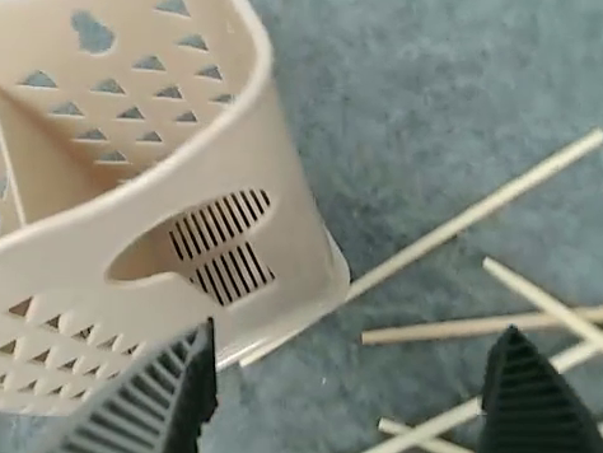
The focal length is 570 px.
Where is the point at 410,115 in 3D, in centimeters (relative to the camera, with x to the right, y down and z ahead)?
(5.2, -5.3, 27.8)

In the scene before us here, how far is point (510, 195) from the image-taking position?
26.0 cm

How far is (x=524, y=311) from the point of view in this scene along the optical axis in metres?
0.245

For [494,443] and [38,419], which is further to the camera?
[38,419]

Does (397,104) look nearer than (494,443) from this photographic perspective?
No

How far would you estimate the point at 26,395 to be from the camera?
194 millimetres

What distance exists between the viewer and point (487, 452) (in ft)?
0.282

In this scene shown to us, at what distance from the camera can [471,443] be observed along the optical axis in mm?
232

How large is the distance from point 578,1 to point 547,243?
0.398 ft

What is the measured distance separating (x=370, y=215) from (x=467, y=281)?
5.1 cm

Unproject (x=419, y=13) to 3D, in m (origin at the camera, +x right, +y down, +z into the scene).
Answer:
(0.059, -0.107, 0.294)

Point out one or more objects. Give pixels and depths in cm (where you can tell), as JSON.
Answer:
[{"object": "wooden chopsticks", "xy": [478, 215], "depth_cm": 25.9}, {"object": "basket", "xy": [57, 260]}]

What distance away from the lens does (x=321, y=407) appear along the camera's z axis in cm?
24.4

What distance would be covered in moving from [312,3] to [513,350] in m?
0.244

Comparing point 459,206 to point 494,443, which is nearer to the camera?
point 494,443

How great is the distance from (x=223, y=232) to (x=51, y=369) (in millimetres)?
109

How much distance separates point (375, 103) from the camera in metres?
0.283

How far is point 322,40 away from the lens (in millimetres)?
298
